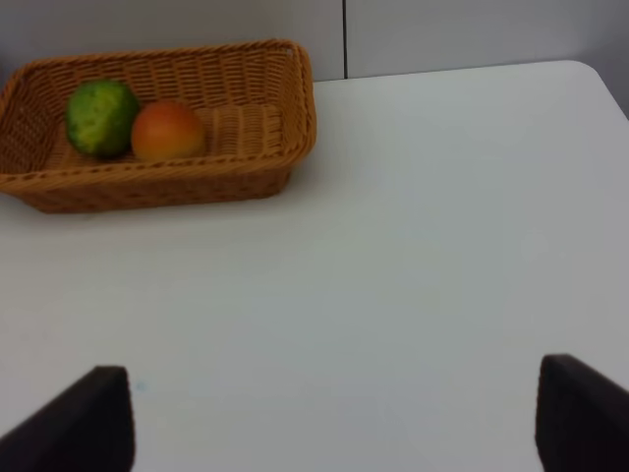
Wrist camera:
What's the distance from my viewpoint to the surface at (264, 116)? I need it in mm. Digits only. 583
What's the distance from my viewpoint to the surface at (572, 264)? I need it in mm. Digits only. 443
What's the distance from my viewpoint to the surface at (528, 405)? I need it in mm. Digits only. 374
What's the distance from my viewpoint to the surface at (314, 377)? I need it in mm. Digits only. 400
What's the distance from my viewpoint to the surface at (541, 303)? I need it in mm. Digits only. 423
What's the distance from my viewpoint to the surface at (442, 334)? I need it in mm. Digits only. 412
